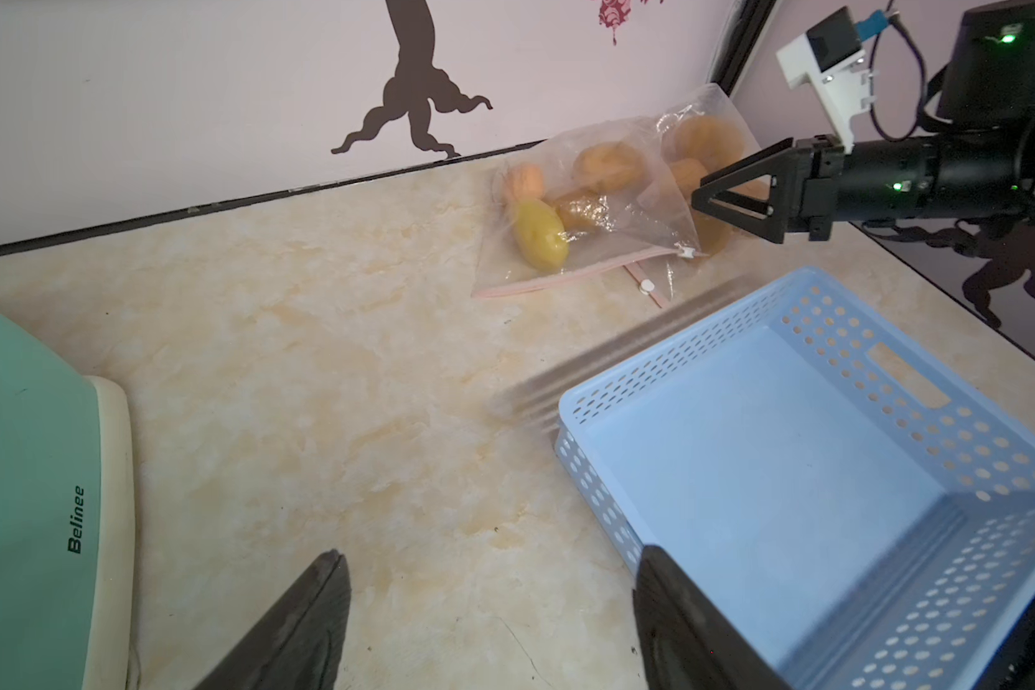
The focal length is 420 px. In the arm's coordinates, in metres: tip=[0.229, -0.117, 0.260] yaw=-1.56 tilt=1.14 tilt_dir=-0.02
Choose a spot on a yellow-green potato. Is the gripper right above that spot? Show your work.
Yellow-green potato: at (539, 236)
Where the gripper would land: (460, 656)
Error right in the picture ≈ 0.077 m
Error up in the picture ≈ 0.364 m
Picture right, in the arm's axes = (cos(yaw), sin(yaw)) = (cos(-1.56), sin(-1.56)) = (0.011, -1.000)
Picture up, in the arm's axes = (-sin(yaw), cos(yaw)) = (1.000, 0.011)
Move = error right × picture right + error up × picture up = 0.077 × (0.011, -1.000) + 0.364 × (1.000, 0.011) = (0.365, -0.073) m
Target = tip + move = (0.229, -0.117) + (0.365, -0.073) = (0.594, -0.190) m
Length of the move = √(0.365² + (-0.073)²) = 0.372 m
Lined up (within 0.02 m)? 0.372 ≥ 0.02, so no
